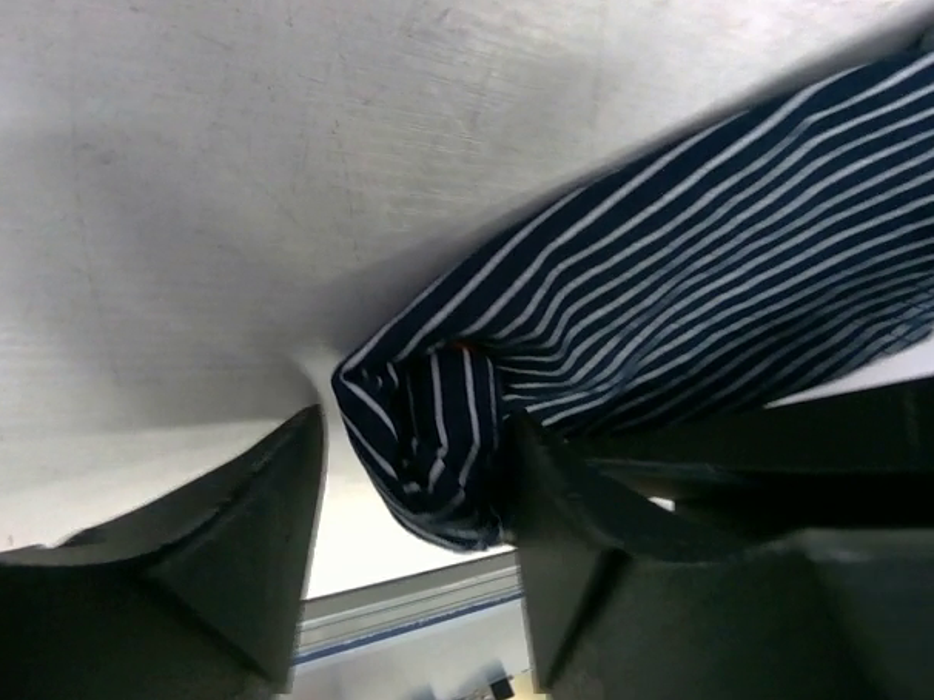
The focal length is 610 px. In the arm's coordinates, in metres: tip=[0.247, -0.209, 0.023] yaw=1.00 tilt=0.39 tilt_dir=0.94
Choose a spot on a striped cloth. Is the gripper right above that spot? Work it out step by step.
Striped cloth: pixel (751, 261)
Spot straight below the gripper: (417, 419)
Gap right in the image ≈ 0.088 m
Gap up in the image ≈ 0.023 m
Image right, in the arm's axes = (cos(yaw), sin(yaw)) = (cos(1.00), sin(1.00)) = (0.540, 0.841)
Image up, in the arm's axes = (-sin(yaw), cos(yaw)) = (-0.841, 0.540)
Move = gap right * image right + gap up * image up = 0.088 * (0.540, 0.841) + 0.023 * (-0.841, 0.540) = (0.028, 0.086) m
Target = tip + move = (0.247, -0.209) + (0.028, 0.086) = (0.275, -0.123) m
Distance to move = sqrt(0.028^2 + 0.086^2) = 0.090 m
Lined up (within 0.02 m)? 0.090 >= 0.02, so no
